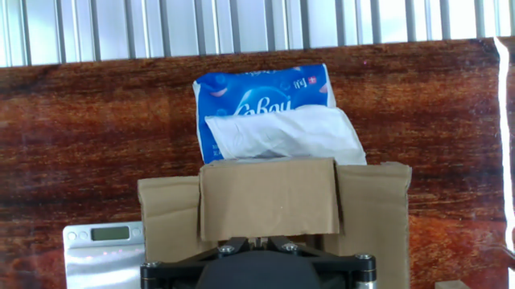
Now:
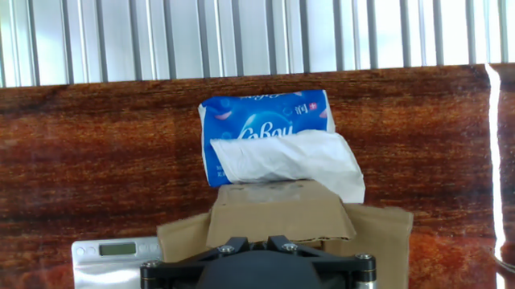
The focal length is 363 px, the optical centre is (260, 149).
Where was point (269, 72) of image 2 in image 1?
[267, 49]
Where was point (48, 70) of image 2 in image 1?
[40, 52]
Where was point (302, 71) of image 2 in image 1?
[301, 46]
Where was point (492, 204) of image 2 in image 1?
[502, 185]
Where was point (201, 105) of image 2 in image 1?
[195, 82]
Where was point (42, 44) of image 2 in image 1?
[34, 27]
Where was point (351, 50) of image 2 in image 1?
[353, 26]
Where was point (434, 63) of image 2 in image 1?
[440, 37]
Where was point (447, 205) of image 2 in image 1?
[455, 186]
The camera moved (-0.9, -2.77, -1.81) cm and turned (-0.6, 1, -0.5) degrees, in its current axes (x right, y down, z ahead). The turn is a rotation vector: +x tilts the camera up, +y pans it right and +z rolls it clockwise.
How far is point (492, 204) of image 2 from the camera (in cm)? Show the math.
In image 1: (502, 185)
Lens distortion: small
Without the rotation = (502, 185) rotated by (0.6, -1, 0.5) degrees = (492, 183)
Shift in y = 183 - 204 = -21 px
Pixels from centre = 183 - 149 = 34 px
Depth = (focal length · move down - pixels from centre · move ahead) / shift = (363 · (-2.77) - 34 · (-1.81)) / (-21) = (-1005.51 - (-61.54)) / (-21) = -943.97 / (-21) = 45.0 cm
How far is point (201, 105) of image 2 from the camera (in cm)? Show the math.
In image 1: (195, 82)
Lens distortion: small
Without the rotation = (195, 82) rotated by (0.6, -1, 0.5) degrees = (189, 77)
Shift in y = 77 - 105 = -28 px
Pixels from centre = 77 - 149 = -72 px
Depth = (focal length · move down - pixels from centre · move ahead) / shift = (363 · (-2.77) - (-72) · (-1.81)) / (-28) = (-1005.51 - 130.32) / (-28) = -1135.83 / (-28) = 40.6 cm
